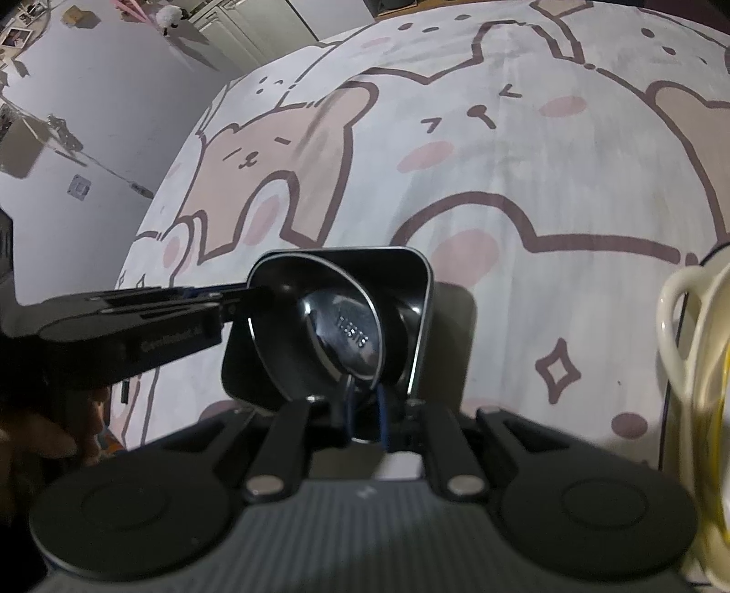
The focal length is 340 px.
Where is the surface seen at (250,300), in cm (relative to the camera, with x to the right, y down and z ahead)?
(-6.4, -0.5, 18.3)

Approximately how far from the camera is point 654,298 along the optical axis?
152 mm

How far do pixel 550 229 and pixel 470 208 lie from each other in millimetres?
60

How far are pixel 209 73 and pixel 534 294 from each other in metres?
1.19

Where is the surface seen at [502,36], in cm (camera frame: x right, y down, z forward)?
(16.2, -32.4, 27.9)

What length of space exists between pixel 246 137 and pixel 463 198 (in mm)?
352

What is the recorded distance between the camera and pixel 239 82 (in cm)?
55.9

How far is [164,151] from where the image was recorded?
0.79 meters

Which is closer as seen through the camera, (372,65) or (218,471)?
(218,471)

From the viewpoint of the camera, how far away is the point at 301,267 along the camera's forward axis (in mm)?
188

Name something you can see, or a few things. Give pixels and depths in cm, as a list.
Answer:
- black square dish (411, 274): 18.6 cm
- round black bowl (338, 333): 19.1 cm

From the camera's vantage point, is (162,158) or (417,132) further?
(162,158)

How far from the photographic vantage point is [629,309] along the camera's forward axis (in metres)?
0.16

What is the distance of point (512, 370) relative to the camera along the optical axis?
18.2cm

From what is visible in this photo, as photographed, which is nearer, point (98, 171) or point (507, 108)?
point (507, 108)

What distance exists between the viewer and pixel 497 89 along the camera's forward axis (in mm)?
254

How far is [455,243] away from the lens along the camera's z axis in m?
0.23

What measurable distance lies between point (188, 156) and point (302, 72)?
0.26 metres
